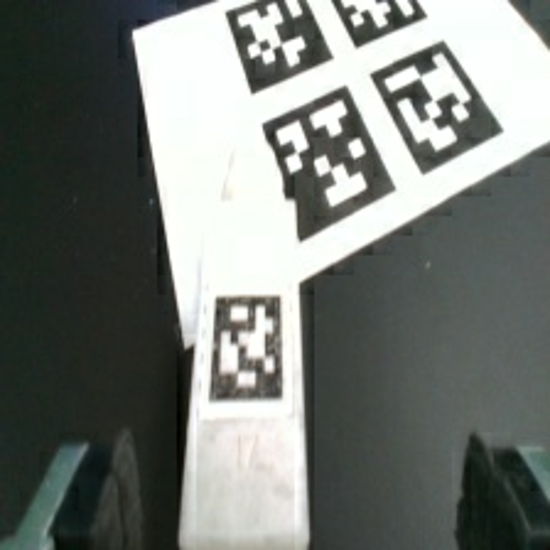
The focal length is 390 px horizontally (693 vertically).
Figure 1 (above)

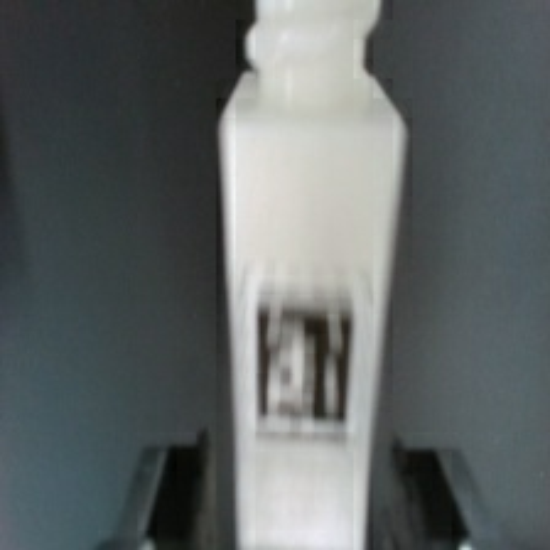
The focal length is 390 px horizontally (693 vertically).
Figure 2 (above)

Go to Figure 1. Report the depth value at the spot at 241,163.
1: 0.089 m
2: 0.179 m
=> 2
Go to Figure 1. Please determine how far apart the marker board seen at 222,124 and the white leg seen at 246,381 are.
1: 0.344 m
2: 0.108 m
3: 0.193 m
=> 2
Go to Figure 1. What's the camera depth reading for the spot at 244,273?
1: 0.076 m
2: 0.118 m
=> 2
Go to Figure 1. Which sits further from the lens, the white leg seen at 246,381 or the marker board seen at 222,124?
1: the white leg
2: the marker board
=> 2
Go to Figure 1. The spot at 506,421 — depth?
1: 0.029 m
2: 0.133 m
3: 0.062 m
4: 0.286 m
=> 2
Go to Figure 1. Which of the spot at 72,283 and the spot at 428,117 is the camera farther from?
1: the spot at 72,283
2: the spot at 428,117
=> 2
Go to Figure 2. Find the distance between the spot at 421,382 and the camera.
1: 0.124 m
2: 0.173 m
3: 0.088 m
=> 1
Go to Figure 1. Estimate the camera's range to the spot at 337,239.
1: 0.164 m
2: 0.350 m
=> 1
